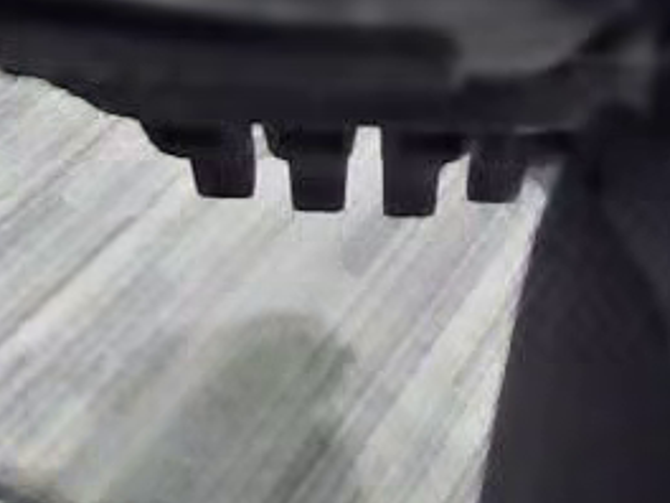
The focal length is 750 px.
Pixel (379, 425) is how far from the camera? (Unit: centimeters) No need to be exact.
Approximately 59 centimeters.
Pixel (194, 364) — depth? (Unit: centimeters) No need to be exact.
It's roughly 58 centimeters from the lens.
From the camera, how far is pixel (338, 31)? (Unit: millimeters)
Close to 57 millimeters.
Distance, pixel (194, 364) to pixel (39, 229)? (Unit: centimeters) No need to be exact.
~16 centimeters
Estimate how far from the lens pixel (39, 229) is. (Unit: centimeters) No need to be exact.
Approximately 60 centimeters.
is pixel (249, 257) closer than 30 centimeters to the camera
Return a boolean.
False
